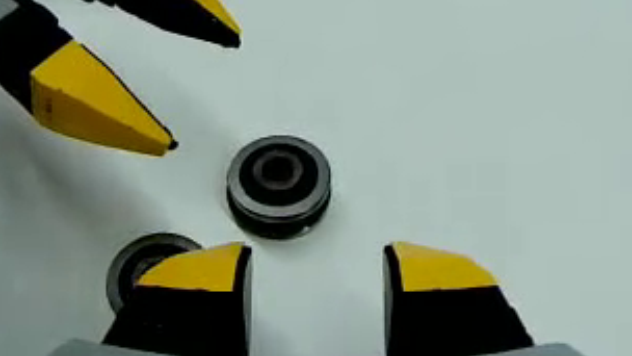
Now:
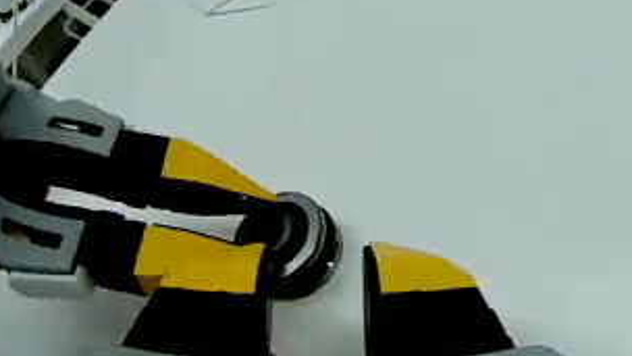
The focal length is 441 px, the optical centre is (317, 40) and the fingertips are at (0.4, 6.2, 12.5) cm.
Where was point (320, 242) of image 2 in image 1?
[320, 203]
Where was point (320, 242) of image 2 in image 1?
[320, 203]
